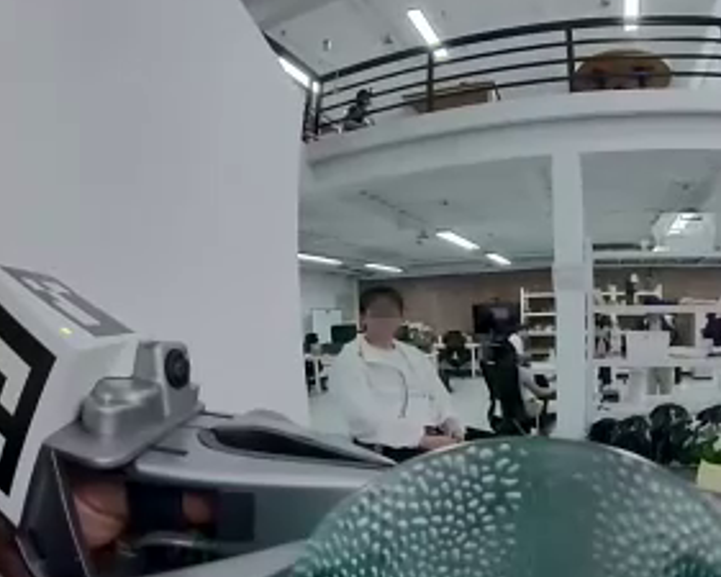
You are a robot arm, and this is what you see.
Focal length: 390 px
Seen from the camera, pixel (416, 57) lies at a depth of 3.9 m.
Seen from the camera, pixel (393, 191) lies at a depth of 4.6 m.
Seen from the camera, pixel (658, 257) lies at a depth of 2.3 m.
Seen from the camera, pixel (227, 157) lies at a depth of 1.3 m.
Seen from the camera, pixel (568, 262) lies at a depth of 2.6 m.
Seen from the camera, pixel (339, 111) lies at a depth of 4.3 m.
In this image, the depth of pixel (409, 175) is roughly 3.5 m.
Pixel (416, 57) and pixel (658, 257) are 3.1 m apart.
